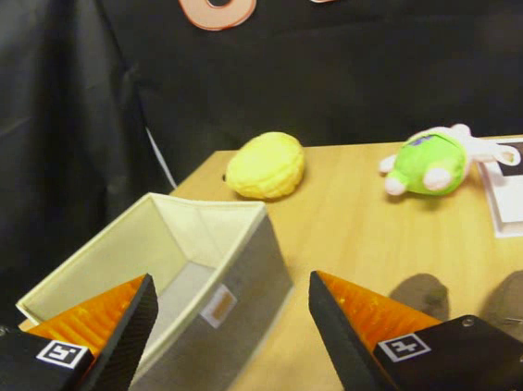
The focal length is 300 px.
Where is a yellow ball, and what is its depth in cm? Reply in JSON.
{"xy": [265, 169], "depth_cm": 55.6}
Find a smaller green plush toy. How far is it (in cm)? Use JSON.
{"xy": [426, 169], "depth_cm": 37.7}
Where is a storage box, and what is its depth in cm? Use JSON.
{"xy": [199, 243], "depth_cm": 40.6}
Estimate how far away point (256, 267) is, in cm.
29.0
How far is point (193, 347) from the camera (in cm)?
20.5
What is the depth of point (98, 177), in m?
0.98
